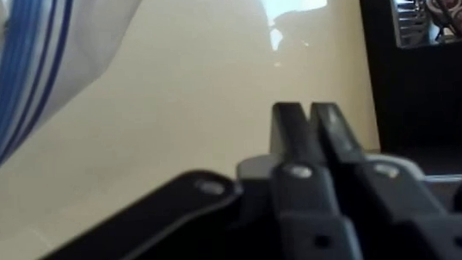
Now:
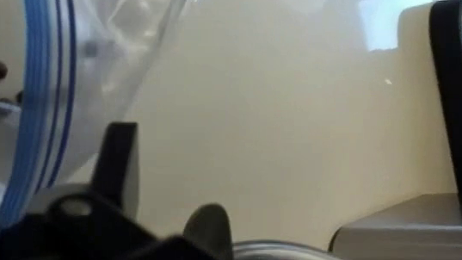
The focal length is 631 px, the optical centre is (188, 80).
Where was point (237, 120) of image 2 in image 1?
[194, 68]
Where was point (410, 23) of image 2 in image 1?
out of view
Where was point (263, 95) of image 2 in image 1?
[218, 42]
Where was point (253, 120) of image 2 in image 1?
[209, 69]
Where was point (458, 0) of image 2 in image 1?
out of view
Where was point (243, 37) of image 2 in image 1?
out of view
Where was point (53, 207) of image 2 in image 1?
on the gripper
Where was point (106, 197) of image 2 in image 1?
on the gripper
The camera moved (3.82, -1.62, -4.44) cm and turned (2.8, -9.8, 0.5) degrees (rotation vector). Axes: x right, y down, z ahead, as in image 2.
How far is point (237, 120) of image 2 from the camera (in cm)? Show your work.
Match in image 1: (194, 68)
Lens distortion: small
Corrected for the turn = (194, 68) rotated by (-2.8, 9.8, -0.5) degrees = (303, 98)
Disparity in x = 303 - 237 = 66 px
Pixels from centre = 303 - 188 = 115 px
Depth = (focal length * move right - pixels from centre * move ahead) / disparity = (631 * 3.82 - 115 * (-4.44)) / 66 = (2410.42 - (-510.6)) / 66 = 2921.02 / 66 = 44.3 cm
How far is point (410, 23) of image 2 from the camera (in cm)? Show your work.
Match in image 1: out of view, so can't triangulate
Depth: about 73.0 cm
